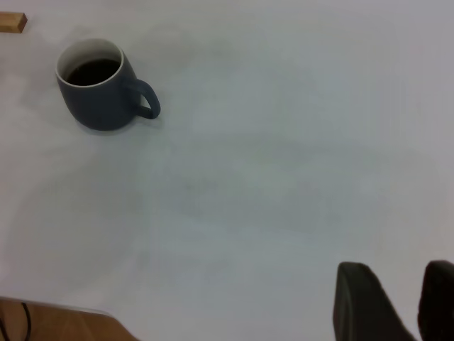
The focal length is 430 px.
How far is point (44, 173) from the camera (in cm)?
54.9
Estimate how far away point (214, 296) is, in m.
0.47
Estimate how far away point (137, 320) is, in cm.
46.0
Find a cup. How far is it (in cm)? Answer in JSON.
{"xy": [100, 88], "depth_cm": 51.0}
